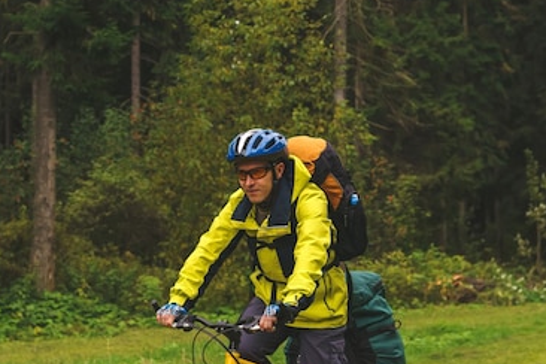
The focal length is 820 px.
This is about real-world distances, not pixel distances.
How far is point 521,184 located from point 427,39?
8.66 meters

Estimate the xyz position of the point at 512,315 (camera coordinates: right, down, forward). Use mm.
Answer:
(5075, 2832, 17373)

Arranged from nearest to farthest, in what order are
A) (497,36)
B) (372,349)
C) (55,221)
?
(372,349), (55,221), (497,36)

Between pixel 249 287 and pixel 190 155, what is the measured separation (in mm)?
3224

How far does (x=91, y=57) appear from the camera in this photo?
1690cm

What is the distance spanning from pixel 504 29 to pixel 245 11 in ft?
65.9

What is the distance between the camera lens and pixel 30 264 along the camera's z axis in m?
17.8

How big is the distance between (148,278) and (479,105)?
19069 mm

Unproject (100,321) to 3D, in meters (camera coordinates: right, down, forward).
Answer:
(-3.38, 2.74, 15.98)

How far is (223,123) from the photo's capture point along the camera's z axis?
16.2 m

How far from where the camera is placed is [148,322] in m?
16.2

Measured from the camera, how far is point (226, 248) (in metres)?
4.41

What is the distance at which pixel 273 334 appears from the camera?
4544 millimetres

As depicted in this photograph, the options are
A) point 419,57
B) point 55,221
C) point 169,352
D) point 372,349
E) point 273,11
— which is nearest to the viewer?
point 372,349

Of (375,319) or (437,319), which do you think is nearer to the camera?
(375,319)

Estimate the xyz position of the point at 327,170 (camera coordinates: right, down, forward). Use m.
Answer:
(0.30, -0.06, 4.44)

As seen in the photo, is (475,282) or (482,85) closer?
(475,282)

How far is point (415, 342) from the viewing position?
1264 centimetres

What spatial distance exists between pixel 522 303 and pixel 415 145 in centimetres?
1092

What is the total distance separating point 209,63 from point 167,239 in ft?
19.0

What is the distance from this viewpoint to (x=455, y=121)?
29.5 metres

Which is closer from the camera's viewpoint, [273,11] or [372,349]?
[372,349]

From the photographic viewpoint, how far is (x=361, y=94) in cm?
2414
